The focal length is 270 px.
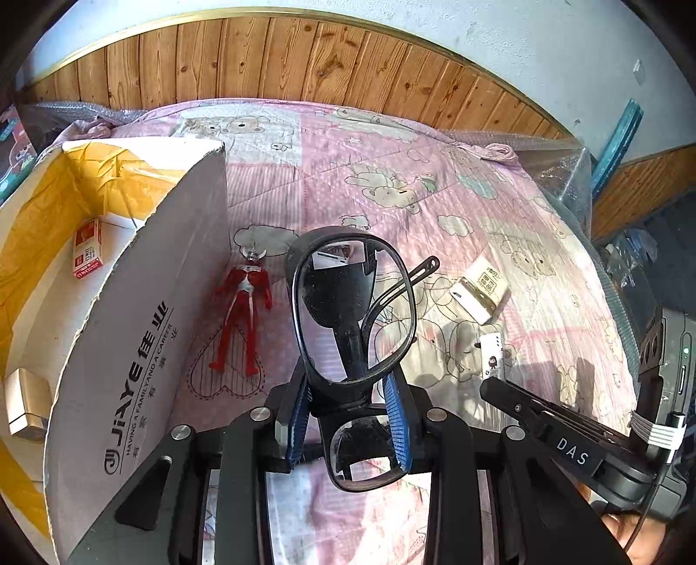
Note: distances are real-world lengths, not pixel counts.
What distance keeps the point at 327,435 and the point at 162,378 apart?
11.3cm

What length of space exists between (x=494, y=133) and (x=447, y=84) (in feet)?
0.677

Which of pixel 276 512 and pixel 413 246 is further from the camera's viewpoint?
pixel 413 246

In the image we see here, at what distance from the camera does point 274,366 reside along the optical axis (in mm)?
199

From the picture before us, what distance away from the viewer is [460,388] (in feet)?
0.748

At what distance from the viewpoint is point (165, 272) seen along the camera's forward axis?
0.407 feet

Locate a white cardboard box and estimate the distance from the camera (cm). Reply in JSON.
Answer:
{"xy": [144, 330], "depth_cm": 11.0}

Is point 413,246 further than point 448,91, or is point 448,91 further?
point 448,91

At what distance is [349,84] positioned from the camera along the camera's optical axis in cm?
43.2

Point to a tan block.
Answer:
[26,407]

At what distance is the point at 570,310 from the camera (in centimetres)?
35.2

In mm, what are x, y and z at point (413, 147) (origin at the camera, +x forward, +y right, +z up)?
(480, 135, 305)

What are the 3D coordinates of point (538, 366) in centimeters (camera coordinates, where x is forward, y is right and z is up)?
(26.7, 24.2, -9.1)

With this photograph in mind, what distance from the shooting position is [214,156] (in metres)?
0.140

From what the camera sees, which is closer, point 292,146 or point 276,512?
point 276,512

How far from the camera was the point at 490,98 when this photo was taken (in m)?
0.457

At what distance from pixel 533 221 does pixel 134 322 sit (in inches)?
26.02

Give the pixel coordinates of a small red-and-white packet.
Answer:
(87, 254)

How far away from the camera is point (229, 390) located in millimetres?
180

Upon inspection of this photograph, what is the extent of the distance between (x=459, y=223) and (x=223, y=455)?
15.76 inches
